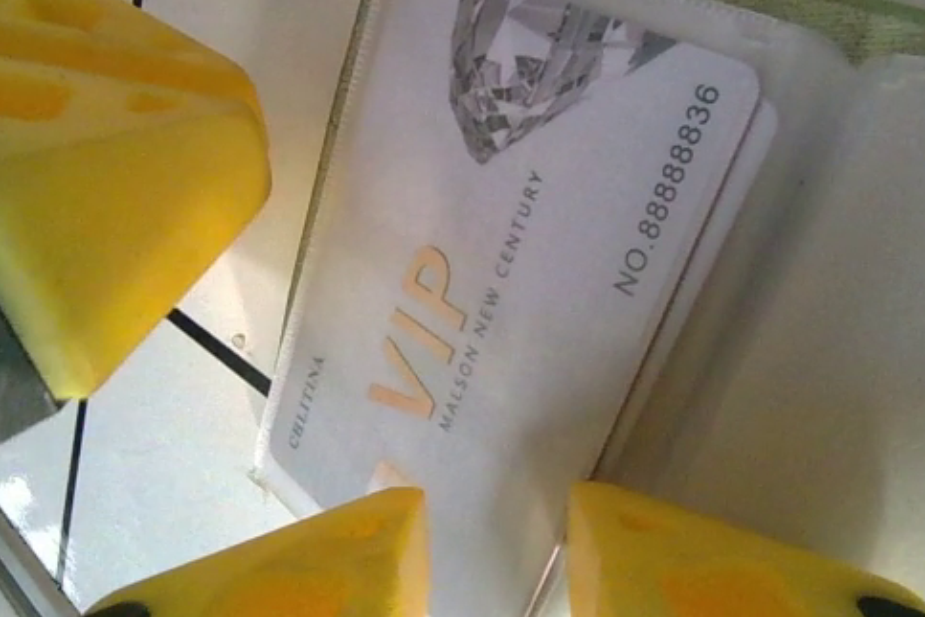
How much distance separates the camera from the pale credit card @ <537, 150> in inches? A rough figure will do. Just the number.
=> 4
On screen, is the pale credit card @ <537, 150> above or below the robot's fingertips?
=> above
